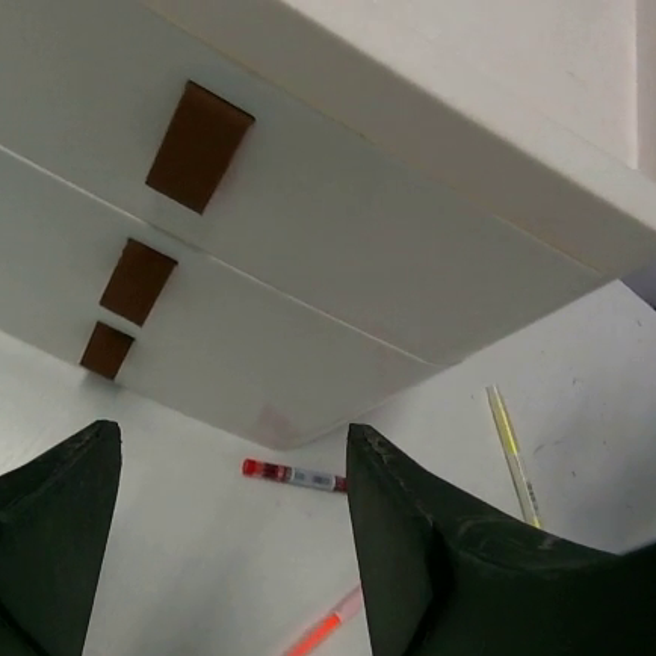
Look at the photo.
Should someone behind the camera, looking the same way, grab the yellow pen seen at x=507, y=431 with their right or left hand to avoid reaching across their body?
right
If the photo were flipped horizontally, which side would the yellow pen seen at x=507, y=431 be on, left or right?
left
